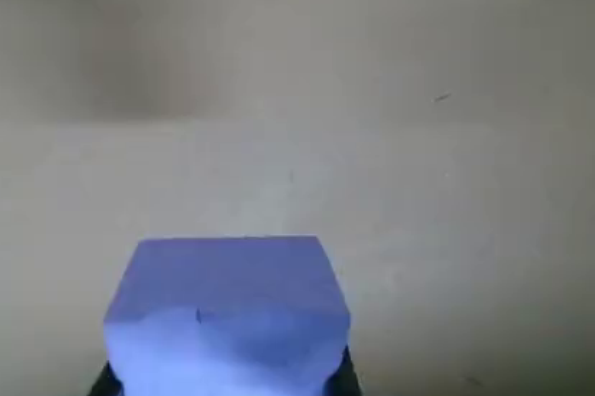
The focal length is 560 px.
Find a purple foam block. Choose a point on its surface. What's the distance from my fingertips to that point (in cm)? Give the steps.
Where the fingertips would meet: at (235, 362), depth ≈ 15.6 cm
Purple foam block: at (227, 329), depth ≈ 12.9 cm
Forward = object depth − fingertip depth = 12.9 − 15.6 = -2.7 cm
Right of the fingertips ≈ 0.0 cm
Down from the fingertips ≈ -1.7 cm
Straight-line distance = √(forward² + right² + down²) = √((-2.7)² + 0.0² + (-1.7)²) = 3.2 cm
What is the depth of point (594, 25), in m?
0.341
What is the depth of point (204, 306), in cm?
13.2
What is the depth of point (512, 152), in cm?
35.2
